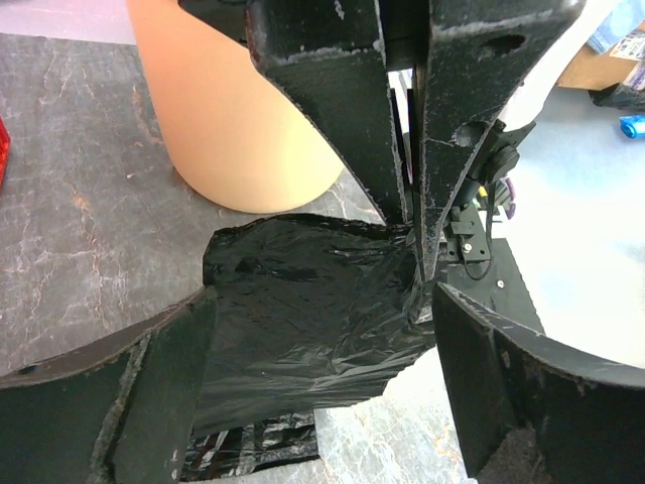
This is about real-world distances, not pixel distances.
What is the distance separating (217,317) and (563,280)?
1.484ft

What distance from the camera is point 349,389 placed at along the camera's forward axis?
237 mm

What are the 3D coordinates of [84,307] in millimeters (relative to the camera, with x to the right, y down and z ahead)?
(-220, 58, 353)

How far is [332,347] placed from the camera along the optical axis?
0.179 meters

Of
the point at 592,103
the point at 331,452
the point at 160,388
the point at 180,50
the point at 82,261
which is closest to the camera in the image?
the point at 160,388

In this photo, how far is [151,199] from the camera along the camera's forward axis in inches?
16.63

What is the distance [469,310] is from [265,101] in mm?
231

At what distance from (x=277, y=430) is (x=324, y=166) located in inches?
9.70

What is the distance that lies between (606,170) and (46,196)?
0.738 metres

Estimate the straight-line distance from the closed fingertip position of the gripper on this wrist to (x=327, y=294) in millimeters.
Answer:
11

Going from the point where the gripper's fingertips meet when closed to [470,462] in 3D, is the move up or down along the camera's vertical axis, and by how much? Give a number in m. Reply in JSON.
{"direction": "down", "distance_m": 0.042}

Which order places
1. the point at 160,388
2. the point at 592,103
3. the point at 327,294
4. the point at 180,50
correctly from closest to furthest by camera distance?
the point at 160,388 < the point at 327,294 < the point at 180,50 < the point at 592,103

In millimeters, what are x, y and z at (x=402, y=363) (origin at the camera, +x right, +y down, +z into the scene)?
(39, 63, 207)

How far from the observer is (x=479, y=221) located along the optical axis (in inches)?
18.79

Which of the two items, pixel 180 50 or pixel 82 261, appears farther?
pixel 82 261

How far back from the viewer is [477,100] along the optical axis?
0.263 feet

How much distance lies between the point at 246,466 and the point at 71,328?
0.192 meters

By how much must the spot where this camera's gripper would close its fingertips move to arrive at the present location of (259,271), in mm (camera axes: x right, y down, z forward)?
(-25, -8, 6)

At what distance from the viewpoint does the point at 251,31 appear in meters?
0.061

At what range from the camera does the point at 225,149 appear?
0.340 metres

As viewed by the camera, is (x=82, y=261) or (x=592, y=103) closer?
(x=82, y=261)

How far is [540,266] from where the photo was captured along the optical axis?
47.6 centimetres

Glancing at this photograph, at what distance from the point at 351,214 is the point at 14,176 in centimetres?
35.9

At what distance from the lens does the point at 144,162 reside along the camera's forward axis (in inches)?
17.49

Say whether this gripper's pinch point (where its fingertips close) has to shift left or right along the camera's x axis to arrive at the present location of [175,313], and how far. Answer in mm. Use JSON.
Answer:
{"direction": "left", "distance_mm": 41}

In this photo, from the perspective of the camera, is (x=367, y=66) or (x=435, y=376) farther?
(x=435, y=376)

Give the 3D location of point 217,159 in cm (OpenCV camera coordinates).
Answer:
(-10.0, -7.5, 35.5)
